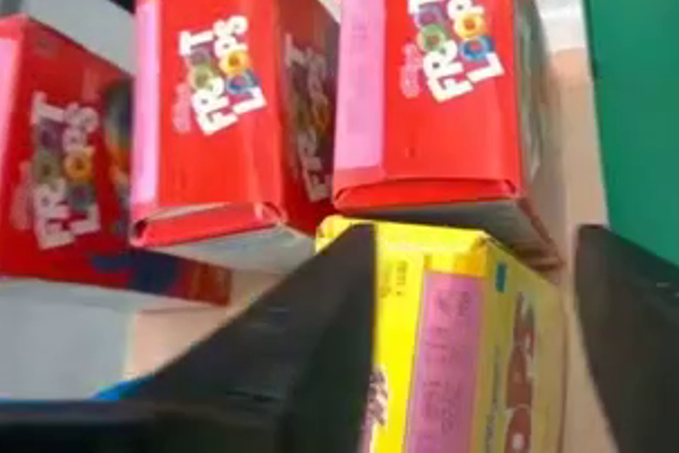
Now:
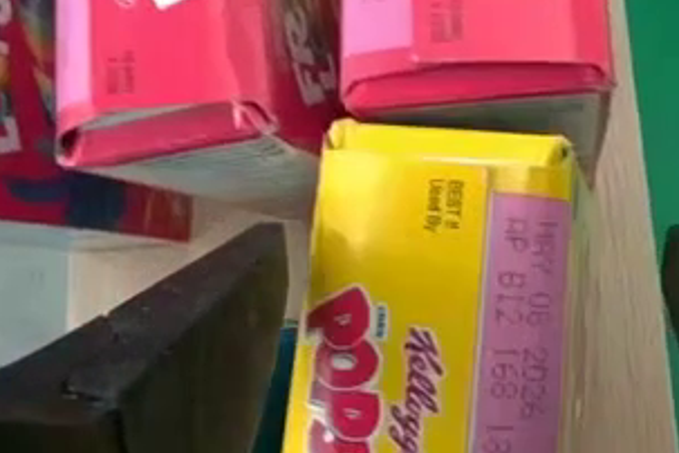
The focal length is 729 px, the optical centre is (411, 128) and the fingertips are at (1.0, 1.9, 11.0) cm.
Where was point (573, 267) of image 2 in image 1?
[491, 326]
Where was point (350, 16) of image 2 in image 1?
[340, 142]
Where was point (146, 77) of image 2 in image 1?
[195, 183]
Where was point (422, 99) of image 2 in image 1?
[388, 202]
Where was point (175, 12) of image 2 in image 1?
[217, 137]
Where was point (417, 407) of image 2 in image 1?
[371, 421]
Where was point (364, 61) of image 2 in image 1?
[348, 175]
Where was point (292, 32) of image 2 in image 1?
[303, 148]
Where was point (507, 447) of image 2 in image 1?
[432, 452]
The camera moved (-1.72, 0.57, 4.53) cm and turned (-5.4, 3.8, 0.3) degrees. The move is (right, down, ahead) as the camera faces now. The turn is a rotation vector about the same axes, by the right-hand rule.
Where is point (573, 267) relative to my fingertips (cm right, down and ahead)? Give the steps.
Same point in image 1: (491, 326)
Lens distortion: small
Corrected for the turn = (491, 326) rotated by (5.4, -3.8, -0.3) degrees = (442, 253)
Shift in x = 442 - 573 = -131 px
Pixels from centre = 442 - 411 = 31 px
Depth = (focal length * move right - pixels from centre * move ahead) / shift = (729 * (-1.72) - 31 * 4.53) / (-131) = (-1253.88 - 140.43) / (-131) = -1394.31 / (-131) = 10.6 cm
Right of the camera = (x - centre x) * depth / focal length = (573 - 411) * 10.6 / 729 = 2.4 cm
Down from the camera = (y - centre y) * depth / focal length = (267 - 128) * 10.6 / 729 = 2.0 cm
From the fingertips = (right, down, depth) - fingertips = (2.4, 2.0, 10.6) - (1.0, 1.9, 11.0) = (1.4, 0.1, -0.4) cm
Between the fingers? yes
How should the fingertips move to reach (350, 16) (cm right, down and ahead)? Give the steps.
Same point in image 1: (340, 142)
Lens distortion: small
Corrected for the turn = (340, 142) rotated by (5.4, -3.8, -0.3) degrees = (290, 73)
Shift in x = 290 - 350 = -60 px
Pixels from centre = 290 - 411 = -121 px
Depth = (focal length * move right - pixels from centre * move ahead) / shift = (729 * (-1.72) - (-121) * 4.53) / (-60) = (-1253.88 - (-548.13)) / (-60) = -705.75 / (-60) = 11.8 cm
Right of the camera = (x - centre x) * depth / focal length = (350 - 411) * 11.8 / 729 = -1.0 cm
Down from the camera = (y - centre y) * depth / focal length = (16 - 128) * 11.8 / 729 = -1.8 cm
From the fingertips = (right, down, depth) - fingertips = (-1.0, -1.8, 11.8) - (1.0, 1.9, 11.0) = (-2.0, -3.7, 0.8) cm
Between the fingers? no
